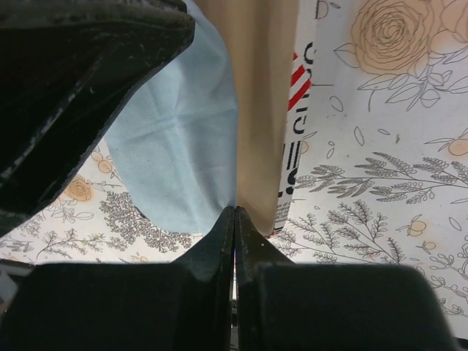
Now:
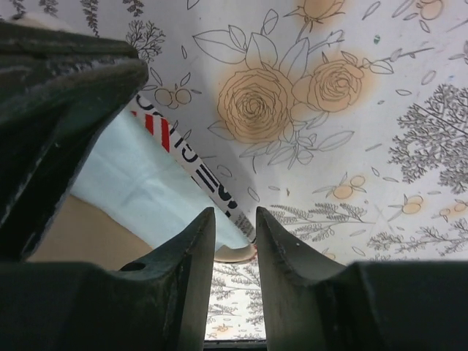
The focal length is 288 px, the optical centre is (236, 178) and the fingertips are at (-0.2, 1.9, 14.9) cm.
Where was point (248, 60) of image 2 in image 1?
out of view
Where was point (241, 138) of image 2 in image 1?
[366, 67]
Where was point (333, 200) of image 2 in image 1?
[446, 156]
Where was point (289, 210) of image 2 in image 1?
[392, 161]
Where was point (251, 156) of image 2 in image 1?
[370, 89]
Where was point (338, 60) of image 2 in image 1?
out of view
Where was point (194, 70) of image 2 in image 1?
out of view
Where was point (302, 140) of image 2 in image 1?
[433, 76]
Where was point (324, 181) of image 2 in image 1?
[442, 131]
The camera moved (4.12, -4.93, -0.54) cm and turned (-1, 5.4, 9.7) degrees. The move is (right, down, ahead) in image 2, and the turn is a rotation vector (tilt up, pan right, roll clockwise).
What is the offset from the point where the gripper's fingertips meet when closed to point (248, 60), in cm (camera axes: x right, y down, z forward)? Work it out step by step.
In image 1: out of view, so can't triangulate
Depth by eye ≈ 13.8 cm
Right of the camera = (x - centre x) * depth / focal length = (248 - 236) * 13.8 / 288 = 0.6 cm
Down from the camera = (y - centre y) * depth / focal length = (60 - 178) * 13.8 / 288 = -5.7 cm
Offset = (right, down, depth) - fingertips = (0.6, -5.7, 13.8) - (-0.2, 1.9, 14.9) = (0.8, -7.6, -1.1) cm
Between the fingers? no
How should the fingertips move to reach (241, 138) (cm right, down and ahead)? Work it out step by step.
In image 1: (366, 67)
Lens distortion: small
Corrected for the turn = (366, 67) rotated by (1, -5.4, -9.7) degrees = (315, 47)
Shift in y = 47 - 138 = -91 px
Pixels from centre = 47 - 178 = -131 px
Depth = (focal length * move down - pixels from centre * move ahead) / shift = (288 * (-4.93) - (-131) * (-0.54)) / (-91) = (-1419.84 - 70.74) / (-91) = -1490.58 / (-91) = 16.4 cm
Right of the camera = (x - centre x) * depth / focal length = (241 - 236) * 16.4 / 288 = 0.3 cm
Down from the camera = (y - centre y) * depth / focal length = (138 - 178) * 16.4 / 288 = -2.3 cm
Offset = (right, down, depth) - fingertips = (0.3, -2.3, 16.4) - (-0.2, 1.9, 14.9) = (0.5, -4.2, 1.5) cm
Between the fingers? no
